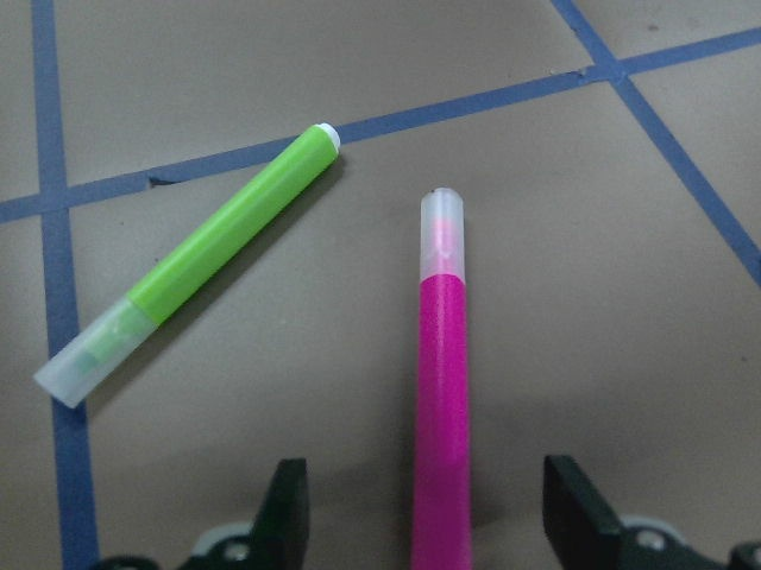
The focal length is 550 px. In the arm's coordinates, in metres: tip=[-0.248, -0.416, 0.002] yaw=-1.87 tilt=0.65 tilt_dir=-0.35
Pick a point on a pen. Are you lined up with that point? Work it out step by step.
Pen: at (88, 359)
Where the gripper would land, going straight down: (423, 483)
Offset right in the image ≈ -0.102 m
Offset up in the image ≈ 0.036 m
Image right, in the arm's axes = (cos(yaw), sin(yaw)) = (cos(-1.87), sin(-1.87)) = (-0.295, -0.956)
Image up, in the arm's axes = (-sin(yaw), cos(yaw)) = (0.956, -0.295)
Move = offset right × image right + offset up × image up = -0.102 × (-0.295, -0.956) + 0.036 × (0.956, -0.295) = (0.065, 0.087) m
Goal = tip + move = (-0.248, -0.416) + (0.065, 0.087) = (-0.183, -0.329) m
Distance to move = √(0.065² + 0.087²) = 0.109 m
Lined up (within 0.02 m)? 0.109 ≥ 0.02, so no
